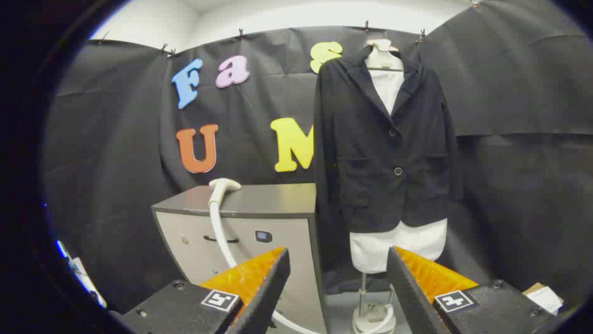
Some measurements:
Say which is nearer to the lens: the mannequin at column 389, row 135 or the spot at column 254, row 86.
mannequin at column 389, row 135
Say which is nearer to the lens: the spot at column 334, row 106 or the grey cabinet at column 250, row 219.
grey cabinet at column 250, row 219
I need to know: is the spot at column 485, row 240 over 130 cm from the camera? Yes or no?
No
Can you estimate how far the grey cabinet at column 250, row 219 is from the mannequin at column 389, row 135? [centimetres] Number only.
49.4
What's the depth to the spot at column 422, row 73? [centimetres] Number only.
52.1
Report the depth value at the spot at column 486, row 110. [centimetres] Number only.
51.9
